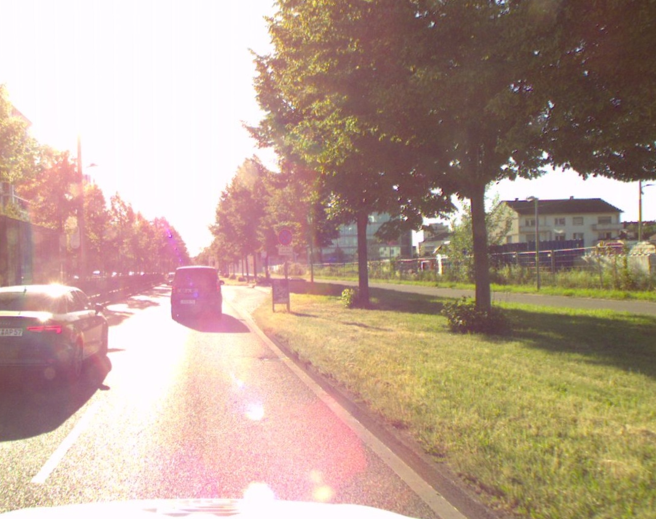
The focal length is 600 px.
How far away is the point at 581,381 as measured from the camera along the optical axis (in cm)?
784

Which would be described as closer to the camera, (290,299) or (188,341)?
(188,341)

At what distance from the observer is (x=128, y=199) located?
42.3 meters

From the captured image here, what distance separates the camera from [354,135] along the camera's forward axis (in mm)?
16130

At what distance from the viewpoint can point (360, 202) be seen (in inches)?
925

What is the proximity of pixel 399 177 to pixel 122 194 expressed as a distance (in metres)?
29.8

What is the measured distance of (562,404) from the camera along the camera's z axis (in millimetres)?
6516

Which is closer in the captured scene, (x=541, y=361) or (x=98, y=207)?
(x=541, y=361)

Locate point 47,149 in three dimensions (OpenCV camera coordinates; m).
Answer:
(-10.78, -4.23, 21.26)

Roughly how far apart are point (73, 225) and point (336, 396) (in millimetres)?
22625

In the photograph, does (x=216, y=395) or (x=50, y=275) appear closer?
(x=216, y=395)

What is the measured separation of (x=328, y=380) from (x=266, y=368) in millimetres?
1972

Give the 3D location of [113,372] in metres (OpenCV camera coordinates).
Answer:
(-3.42, 1.77, 8.95)

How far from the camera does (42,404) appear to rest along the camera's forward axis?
21.0 ft

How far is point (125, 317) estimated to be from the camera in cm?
1913

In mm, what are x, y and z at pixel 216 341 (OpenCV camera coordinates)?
(-2575, 1834, 13246)

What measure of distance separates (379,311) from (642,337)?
912 cm

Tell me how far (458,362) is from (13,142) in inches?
470

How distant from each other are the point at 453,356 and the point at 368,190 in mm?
12406

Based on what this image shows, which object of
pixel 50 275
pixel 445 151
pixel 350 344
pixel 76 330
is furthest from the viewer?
pixel 50 275

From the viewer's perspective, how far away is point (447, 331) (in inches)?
570

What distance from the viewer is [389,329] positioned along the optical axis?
46.2ft

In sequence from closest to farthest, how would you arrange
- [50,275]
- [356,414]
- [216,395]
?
[356,414], [216,395], [50,275]
